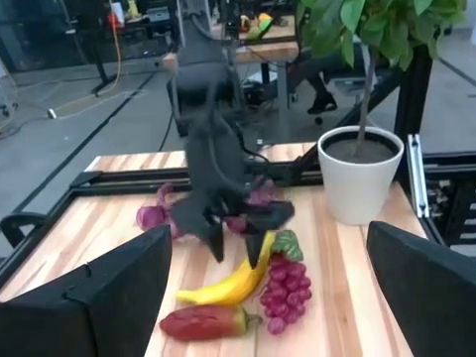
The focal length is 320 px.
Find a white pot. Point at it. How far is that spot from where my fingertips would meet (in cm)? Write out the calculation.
Where the fingertips would meet: at (269, 237), depth ≈ 11.0 cm
White pot: at (361, 174), depth ≈ 49.0 cm
Ahead = object depth - fingertip depth = 49.0 - 11.0 = 38.0 cm
Right of the fingertips ≈ 17.6 cm
Down from the fingertips ≈ -3.1 cm
Total distance = √(ahead² + right² + down²) = √(38.0² + 17.6² + (-3.1)²) = 42.0 cm
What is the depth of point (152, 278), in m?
0.088
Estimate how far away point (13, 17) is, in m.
4.263
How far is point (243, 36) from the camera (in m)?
1.828
